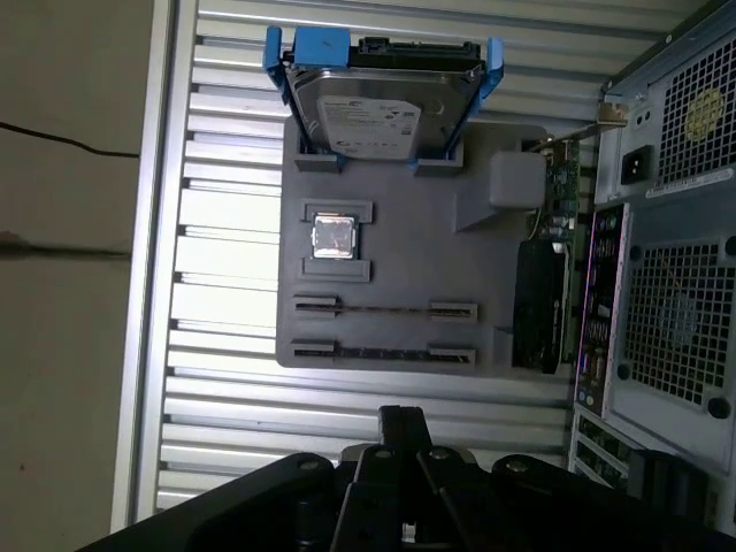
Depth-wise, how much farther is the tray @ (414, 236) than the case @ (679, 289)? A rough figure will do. The tray @ (414, 236) is farther by 11 cm.
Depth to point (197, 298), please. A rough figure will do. 38 cm or so.
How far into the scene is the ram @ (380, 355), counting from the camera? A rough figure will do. Approximately 37 cm.
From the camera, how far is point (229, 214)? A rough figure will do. Around 38 cm.
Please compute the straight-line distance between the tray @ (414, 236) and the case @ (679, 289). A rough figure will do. They're about 18 cm apart.
